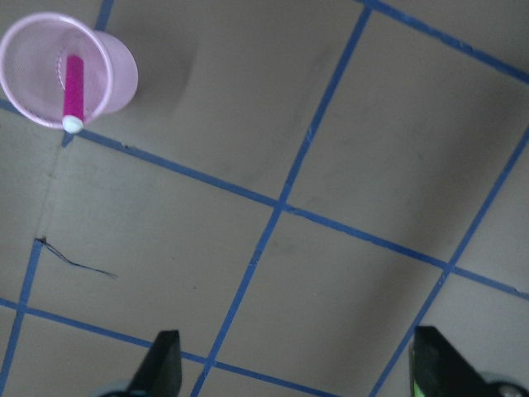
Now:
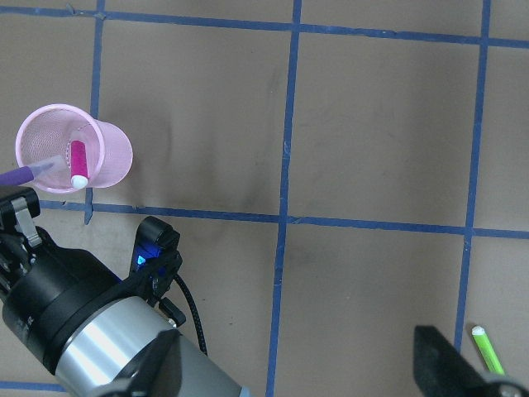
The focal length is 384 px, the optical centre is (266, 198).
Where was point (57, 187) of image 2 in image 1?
[41, 115]
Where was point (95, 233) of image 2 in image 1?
[71, 160]
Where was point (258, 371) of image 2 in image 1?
[208, 334]
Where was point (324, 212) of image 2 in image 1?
[323, 211]
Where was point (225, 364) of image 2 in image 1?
[178, 321]
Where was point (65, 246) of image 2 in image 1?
[34, 163]
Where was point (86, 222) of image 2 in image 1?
[63, 145]
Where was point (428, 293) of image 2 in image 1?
[389, 310]
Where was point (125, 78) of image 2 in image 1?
out of view
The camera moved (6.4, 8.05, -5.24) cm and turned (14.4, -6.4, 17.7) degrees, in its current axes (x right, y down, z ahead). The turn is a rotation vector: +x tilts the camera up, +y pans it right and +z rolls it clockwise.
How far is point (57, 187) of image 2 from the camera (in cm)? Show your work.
Match in image 1: (41, 115)
Lens distortion: small
With the camera's turn undone = (41, 115) rotated by (-14.4, 6.4, -17.7) degrees = (96, 275)
Shift in y = 275 − 187 = 88 px
Pixels from centre = 275 − 198 = 77 px
Depth = (focal length × move down − pixels from centre × move ahead) / shift = (384 × 8.05 − 77 × (-5.24)) / 88 = (3091.2 − (-403.48)) / 88 = 3494.68 / 88 = 39.7 cm
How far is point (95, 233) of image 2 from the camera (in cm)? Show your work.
Match in image 1: (71, 160)
Lens distortion: small
With the camera's turn undone = (71, 160) rotated by (-14.4, 6.4, -17.7) degrees = (130, 309)
Shift in y = 309 − 233 = 76 px
Pixels from centre = 309 − 198 = 111 px
Depth = (focal length × move down − pixels from centre × move ahead) / shift = (384 × 8.05 − 111 × (-5.24)) / 76 = (3091.2 − (-581.64)) / 76 = 3672.84 / 76 = 48.3 cm
